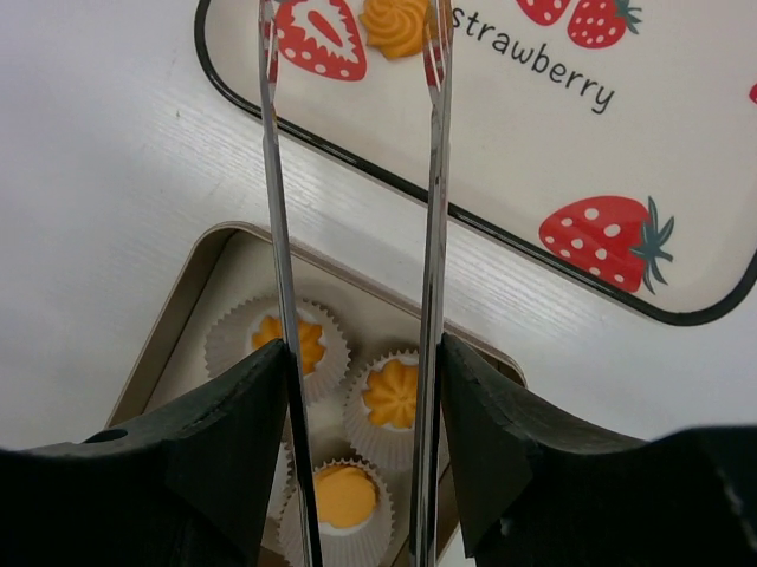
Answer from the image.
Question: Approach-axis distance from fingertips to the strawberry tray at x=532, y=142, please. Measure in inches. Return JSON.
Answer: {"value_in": 6.3}

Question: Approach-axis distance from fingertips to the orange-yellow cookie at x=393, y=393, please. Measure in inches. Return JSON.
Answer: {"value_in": 1.9}

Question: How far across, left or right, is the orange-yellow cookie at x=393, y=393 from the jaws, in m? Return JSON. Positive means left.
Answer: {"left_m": -0.013}

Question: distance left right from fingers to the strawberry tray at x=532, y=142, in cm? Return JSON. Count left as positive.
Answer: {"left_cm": -9.6}

